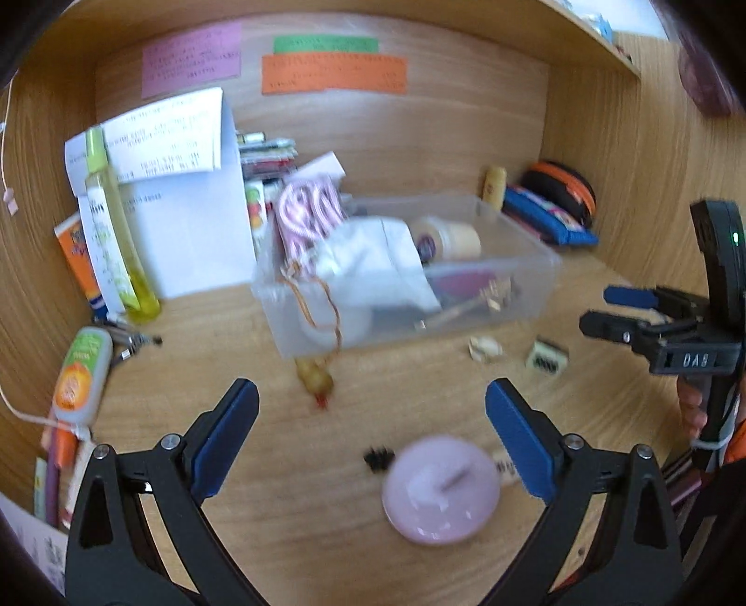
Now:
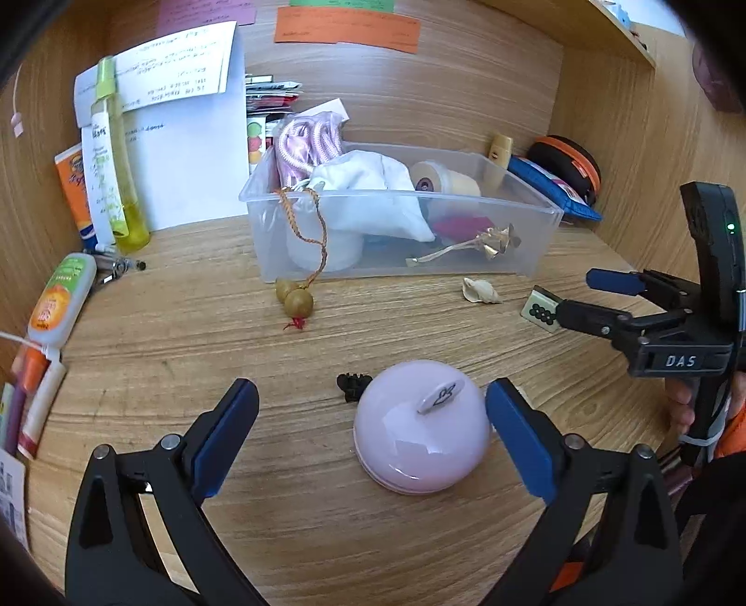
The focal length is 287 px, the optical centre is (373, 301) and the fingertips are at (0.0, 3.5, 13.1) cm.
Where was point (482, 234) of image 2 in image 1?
[485, 289]
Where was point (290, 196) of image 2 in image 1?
[300, 286]
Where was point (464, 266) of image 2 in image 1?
[469, 323]
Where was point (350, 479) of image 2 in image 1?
[381, 536]
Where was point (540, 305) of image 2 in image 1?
[543, 355]
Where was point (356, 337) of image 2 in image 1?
[376, 410]
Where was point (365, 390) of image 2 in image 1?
[390, 465]
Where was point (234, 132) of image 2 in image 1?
[232, 203]
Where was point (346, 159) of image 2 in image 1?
[349, 233]
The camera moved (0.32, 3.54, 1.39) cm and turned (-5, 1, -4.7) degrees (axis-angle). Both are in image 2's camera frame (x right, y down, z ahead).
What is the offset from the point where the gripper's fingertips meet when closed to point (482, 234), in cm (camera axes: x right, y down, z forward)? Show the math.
Same point in image 1: (485, 289)
Lens distortion: too large to triangulate
Depth by eye ≈ 21.2 cm
Right of the camera ≈ 8.7 cm
Down from the camera ≈ -5.3 cm
From the fingertips = (right, down, depth) - fingertips = (8.7, -5.3, 21.2) - (0.0, 3.5, 13.1) = (8.7, -8.8, 8.1) cm
Between the fingers? no
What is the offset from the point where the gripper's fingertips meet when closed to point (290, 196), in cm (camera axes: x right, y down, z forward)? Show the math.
Same point in image 1: (300, 286)
Lens distortion: too large to triangulate
Depth by eye ≈ 16.2 cm
Right of the camera ≈ -5.1 cm
Down from the camera ≈ -6.4 cm
From the fingertips = (right, down, depth) - fingertips = (-5.1, -6.4, 16.2) - (0.0, 3.5, 13.1) = (-5.1, -9.9, 3.1) cm
Between the fingers? no
